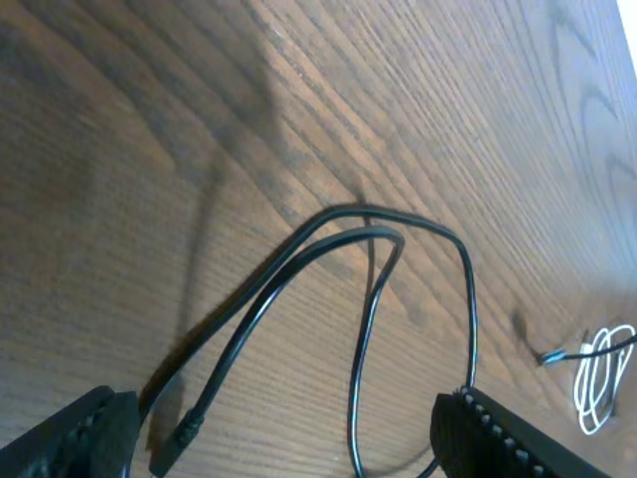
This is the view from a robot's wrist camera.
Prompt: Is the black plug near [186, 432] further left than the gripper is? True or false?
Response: true

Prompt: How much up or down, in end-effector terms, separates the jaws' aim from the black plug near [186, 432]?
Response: down: 0.065 metres

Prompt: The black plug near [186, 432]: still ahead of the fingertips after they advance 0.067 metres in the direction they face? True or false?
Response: false

